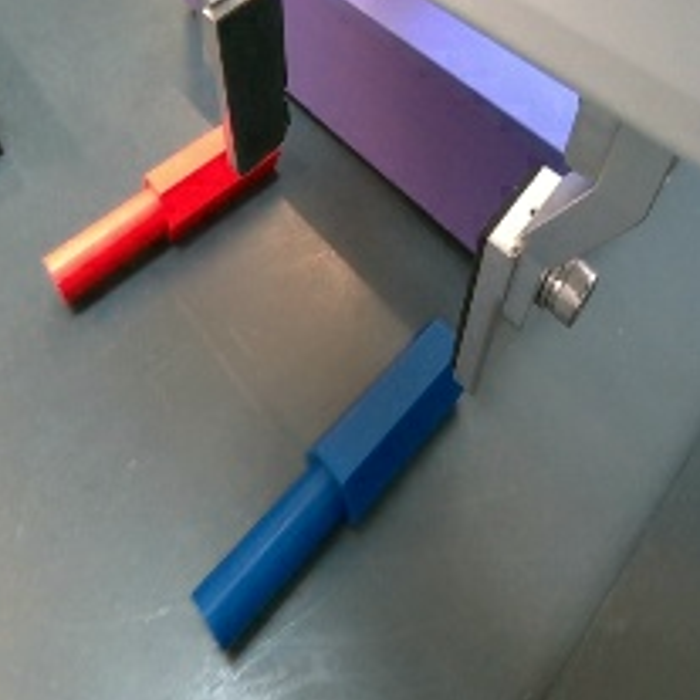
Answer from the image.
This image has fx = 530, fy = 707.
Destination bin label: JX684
So how far away from us is pixel x=508, y=21 in this picture? Answer in cm.
6.9 cm
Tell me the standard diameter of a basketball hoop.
A standard basketball hoop is 18 inches (about 46 cm) in diameter.
Which is farther away in this picture, the red peg at x=150, y=214 or pixel x=630, y=590?
the red peg at x=150, y=214
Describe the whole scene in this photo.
Two gripper fingers reach down over a dark grey surface, where a red peg and a blue peg are lying. Each peg has a thicker, flat-sided section and a thinner round end. A purple block sits behind them, near the top of the picture.
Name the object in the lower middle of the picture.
A blue peg
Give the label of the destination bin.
The destination bin is labelled JX684.
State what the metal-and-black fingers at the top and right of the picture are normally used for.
Gripping and picking up objects
What distance is pixel x=265, y=147 from the camera at? Answer in cm.
17.8 cm
Compute the depth of pixel x=515, y=468 in camera coordinates. Answer in cm.
17.5 cm
